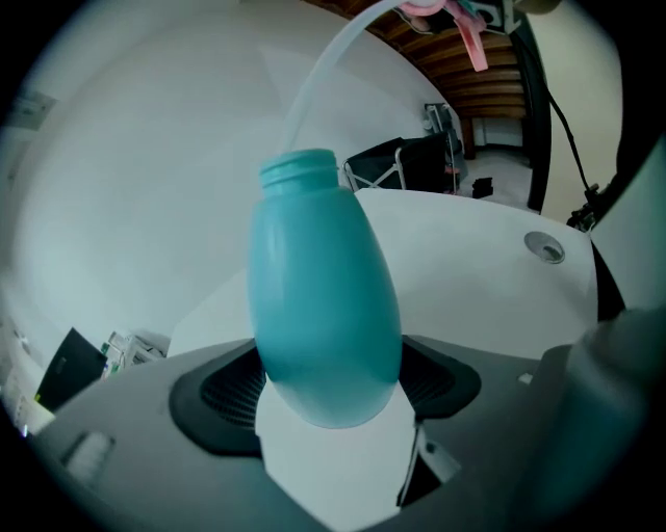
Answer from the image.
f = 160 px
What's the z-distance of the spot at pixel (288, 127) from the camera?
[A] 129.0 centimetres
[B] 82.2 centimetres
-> B
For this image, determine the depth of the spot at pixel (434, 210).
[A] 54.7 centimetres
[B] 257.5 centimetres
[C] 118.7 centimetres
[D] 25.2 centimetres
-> D
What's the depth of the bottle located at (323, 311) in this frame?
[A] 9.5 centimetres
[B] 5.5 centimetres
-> B
